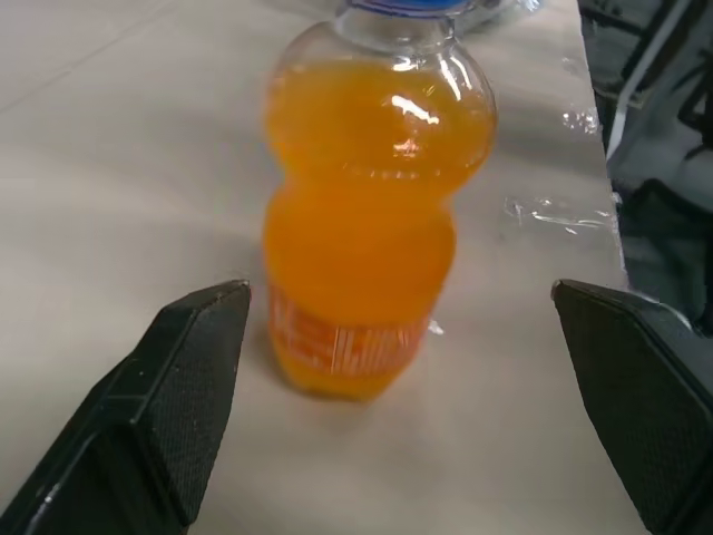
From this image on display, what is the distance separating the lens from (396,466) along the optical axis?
134 millimetres

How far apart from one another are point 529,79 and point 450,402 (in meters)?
0.28

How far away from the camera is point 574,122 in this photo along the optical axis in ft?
0.97

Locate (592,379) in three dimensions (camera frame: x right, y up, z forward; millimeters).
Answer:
(45, -21, 83)

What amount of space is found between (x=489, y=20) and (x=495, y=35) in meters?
0.03

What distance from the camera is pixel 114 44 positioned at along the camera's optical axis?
284 mm

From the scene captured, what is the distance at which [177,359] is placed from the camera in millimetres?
65

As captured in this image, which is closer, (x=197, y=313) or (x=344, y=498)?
(x=197, y=313)

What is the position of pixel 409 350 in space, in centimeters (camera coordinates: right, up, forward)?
(1.8, -2.7, 14.5)

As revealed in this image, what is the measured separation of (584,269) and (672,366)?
0.513 ft

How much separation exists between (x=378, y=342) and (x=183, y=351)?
2.92 inches

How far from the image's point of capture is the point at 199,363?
0.236ft

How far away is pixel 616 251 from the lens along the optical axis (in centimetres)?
21.9

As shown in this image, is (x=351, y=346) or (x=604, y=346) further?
(x=351, y=346)

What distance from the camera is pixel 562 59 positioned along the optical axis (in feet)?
1.18

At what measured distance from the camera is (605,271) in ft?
0.68

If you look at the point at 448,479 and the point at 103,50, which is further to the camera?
the point at 103,50
